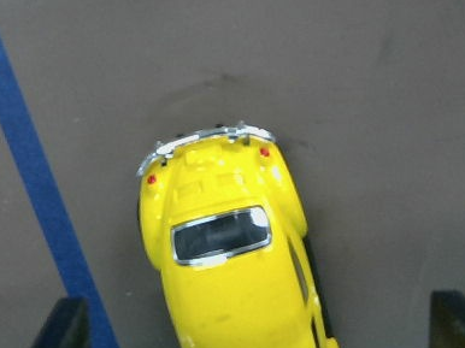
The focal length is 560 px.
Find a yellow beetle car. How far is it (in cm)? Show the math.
Location: (224, 228)
Edges: (164, 291), (309, 253)
Size in pixels = sqrt((309 - 164)^2 + (291 - 253)^2) = 150 px
Physical size: about 4.1 cm
Distance = focal length * physical size / size in pixels = 560 * 4.1 / 150 = 15.3 cm
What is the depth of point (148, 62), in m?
0.169
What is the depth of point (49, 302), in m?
0.187
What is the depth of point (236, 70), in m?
0.168
